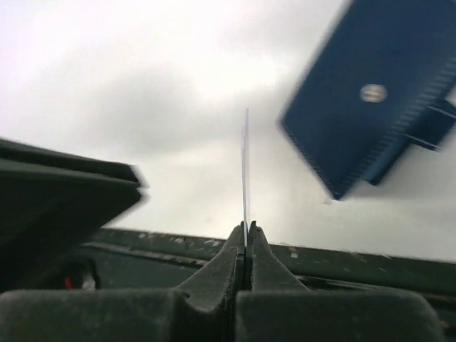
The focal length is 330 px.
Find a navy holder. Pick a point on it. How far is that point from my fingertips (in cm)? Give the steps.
Where the fingertips would meet: at (249, 235), depth: about 14.9 cm
Navy holder: at (370, 100), depth: about 15.8 cm
Ahead = object depth - fingertip depth = 15.8 - 14.9 = 0.9 cm
Right of the fingertips: about 5.8 cm
Down from the fingertips: about -6.5 cm
Straight-line distance = sqrt(ahead^2 + right^2 + down^2) = sqrt(0.9^2 + 5.8^2 + (-6.5)^2) = 8.8 cm
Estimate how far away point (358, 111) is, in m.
0.163
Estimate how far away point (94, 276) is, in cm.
42.4
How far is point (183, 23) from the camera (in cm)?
24.7
